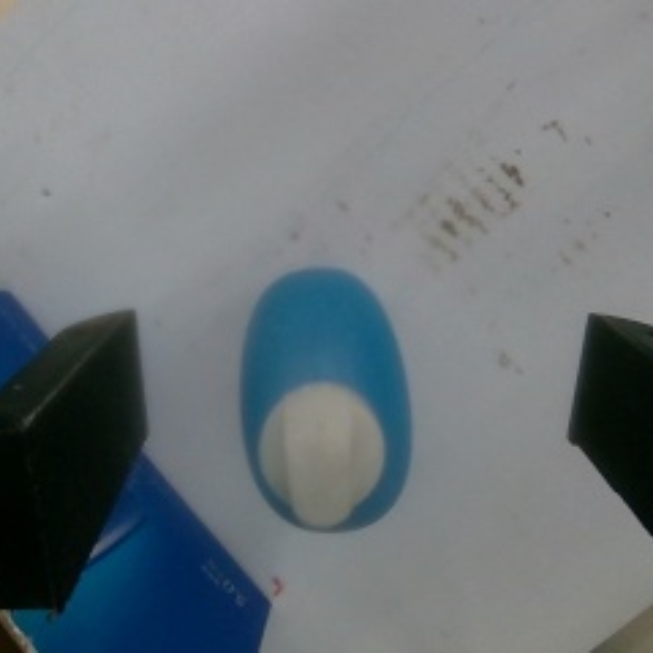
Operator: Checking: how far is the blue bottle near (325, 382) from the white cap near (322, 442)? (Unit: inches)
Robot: 0.7 in
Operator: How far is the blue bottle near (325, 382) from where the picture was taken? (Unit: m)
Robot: 0.162 m
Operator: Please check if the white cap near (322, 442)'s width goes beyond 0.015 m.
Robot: Yes
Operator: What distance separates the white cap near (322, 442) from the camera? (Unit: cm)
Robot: 15.0 cm
